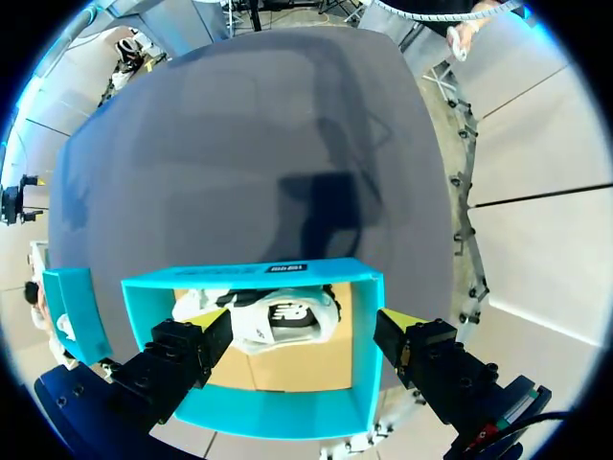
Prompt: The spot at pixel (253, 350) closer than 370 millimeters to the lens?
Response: Yes

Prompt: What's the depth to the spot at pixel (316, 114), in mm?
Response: That's 350 millimeters.

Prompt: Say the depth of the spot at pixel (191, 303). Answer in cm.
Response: It's about 25.5 centimeters away.

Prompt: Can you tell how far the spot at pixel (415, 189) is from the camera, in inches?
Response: Maybe 13.7 inches.

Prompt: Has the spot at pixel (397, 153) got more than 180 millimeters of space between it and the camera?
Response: Yes

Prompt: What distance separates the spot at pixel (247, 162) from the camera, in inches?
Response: 13.8 inches, roughly.

